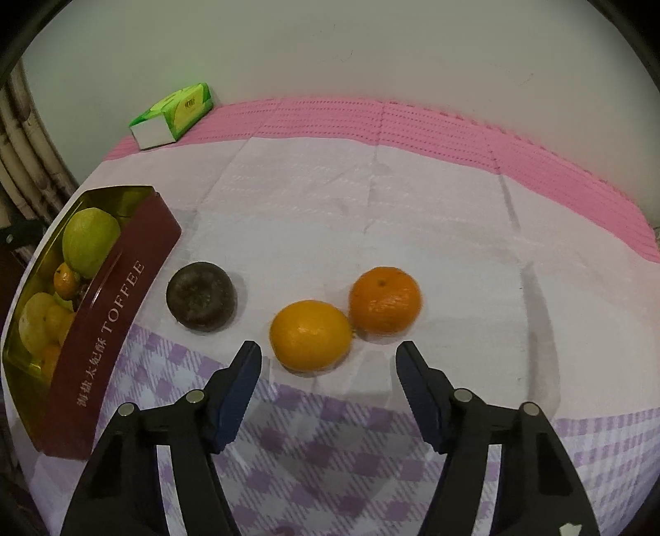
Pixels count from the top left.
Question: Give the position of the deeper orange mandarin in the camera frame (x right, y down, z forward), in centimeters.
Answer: [2.8, 0.9, 12.2]

